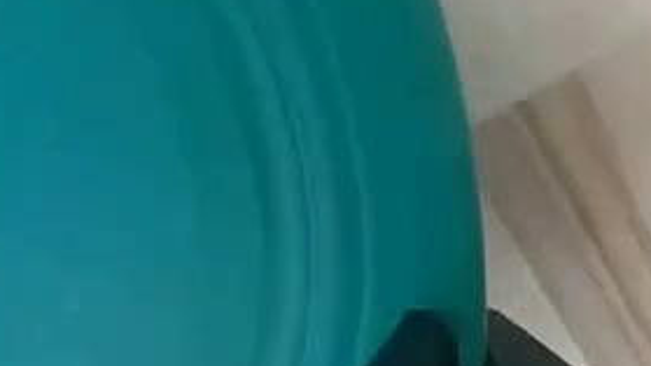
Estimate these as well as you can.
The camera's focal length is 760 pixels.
the spot at pixel x=52, y=196 distance from viewpoint (m) ... 0.133
the spot at pixel x=199, y=308 distance from viewpoint (m) ... 0.133
the spot at pixel x=528, y=222 depth from viewpoint (m) ... 0.121
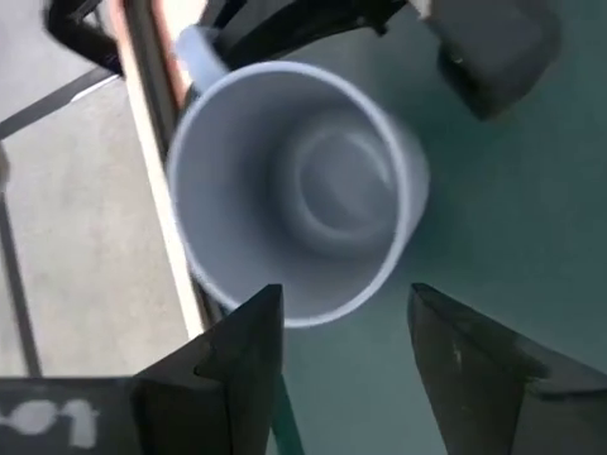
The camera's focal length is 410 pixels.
the spot at pixel x=206, y=105 distance from viewpoint (m) ... 0.137
the spot at pixel x=66, y=244 distance from viewpoint (m) ... 1.457
the spot at pixel x=508, y=243 depth from viewpoint (m) ... 0.257
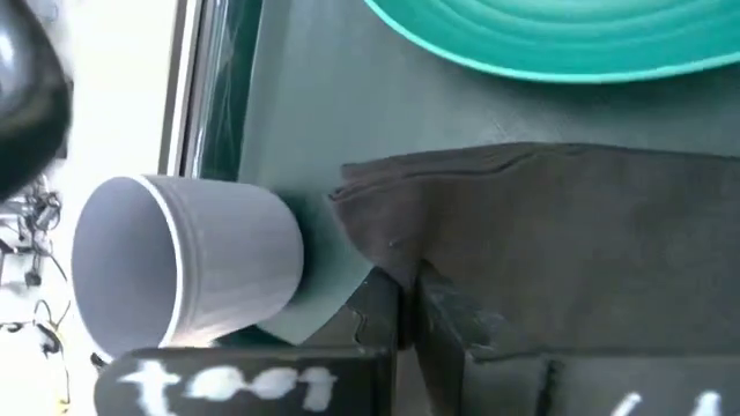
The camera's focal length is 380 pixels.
the spot at pixel x=303, y=318 distance from viewpoint (m) ... 0.238
the spot at pixel x=41, y=227 distance from viewpoint (m) ... 1.999
the spot at pixel x=39, y=332 depth from viewpoint (m) ... 1.978
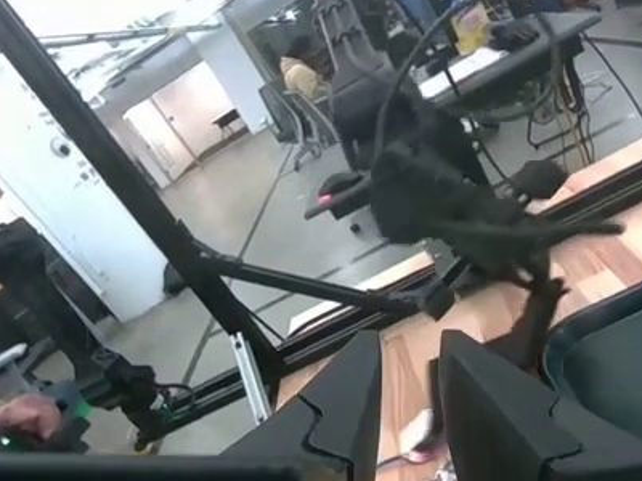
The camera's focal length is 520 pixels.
the spot at pixel x=195, y=8 distance from viewpoint (m) ... 4.437
the spot at pixel x=613, y=343 distance from viewpoint (m) ... 0.513
the spot at pixel x=397, y=156 depth from viewpoint (m) ... 0.397
